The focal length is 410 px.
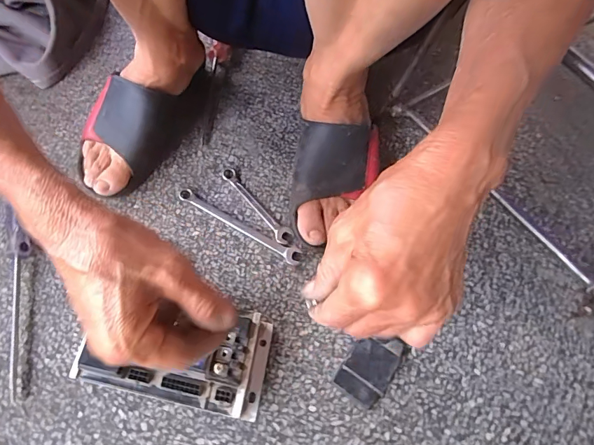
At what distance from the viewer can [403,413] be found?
0.380 metres

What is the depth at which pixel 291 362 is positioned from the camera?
0.390m

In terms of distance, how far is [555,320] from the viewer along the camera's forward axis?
1.433 feet

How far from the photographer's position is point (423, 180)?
0.231m

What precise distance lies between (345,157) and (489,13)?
0.179 m

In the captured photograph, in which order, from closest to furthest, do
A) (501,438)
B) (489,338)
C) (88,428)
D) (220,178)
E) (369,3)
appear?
(369,3) → (88,428) → (501,438) → (489,338) → (220,178)

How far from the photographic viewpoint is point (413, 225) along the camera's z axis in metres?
0.226

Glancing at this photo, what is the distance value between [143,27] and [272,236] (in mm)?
243

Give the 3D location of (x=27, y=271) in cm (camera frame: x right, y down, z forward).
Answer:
(-28.6, 5.3, 40.1)

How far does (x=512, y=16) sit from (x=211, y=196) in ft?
1.036

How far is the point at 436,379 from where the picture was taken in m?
0.398

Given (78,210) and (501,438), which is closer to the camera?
(78,210)

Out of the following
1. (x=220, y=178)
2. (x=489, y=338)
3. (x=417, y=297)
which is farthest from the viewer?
(x=220, y=178)

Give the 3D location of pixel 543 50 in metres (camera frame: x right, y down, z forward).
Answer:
(0.138, -0.098, 0.256)

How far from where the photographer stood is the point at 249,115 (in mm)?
528

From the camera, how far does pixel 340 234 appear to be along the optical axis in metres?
0.256

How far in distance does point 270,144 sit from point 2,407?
1.288 ft

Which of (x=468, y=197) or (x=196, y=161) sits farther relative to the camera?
(x=196, y=161)

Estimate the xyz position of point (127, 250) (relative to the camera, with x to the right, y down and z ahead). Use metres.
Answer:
(-0.090, 0.015, 0.207)

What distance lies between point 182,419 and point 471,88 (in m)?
0.342

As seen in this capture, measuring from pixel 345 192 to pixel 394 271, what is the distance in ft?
0.714

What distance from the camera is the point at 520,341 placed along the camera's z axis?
423mm

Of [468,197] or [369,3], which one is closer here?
[468,197]
